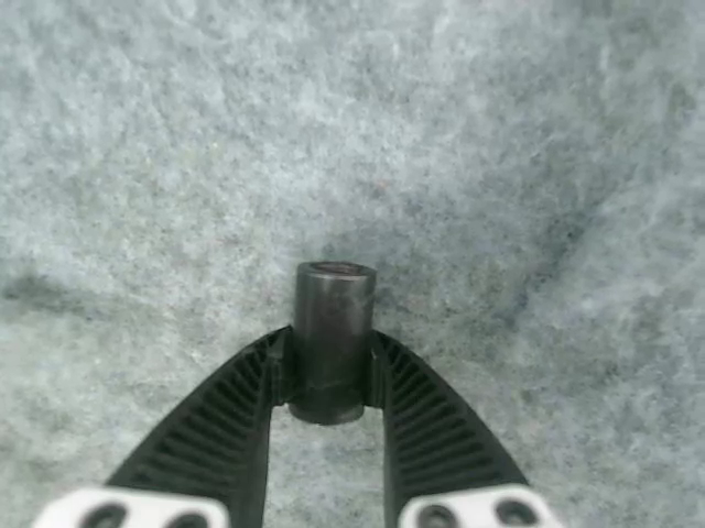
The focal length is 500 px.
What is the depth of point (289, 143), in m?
0.119
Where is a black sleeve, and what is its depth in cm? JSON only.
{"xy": [336, 290], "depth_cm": 10.8}
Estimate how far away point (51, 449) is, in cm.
13.0
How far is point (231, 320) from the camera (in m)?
0.126
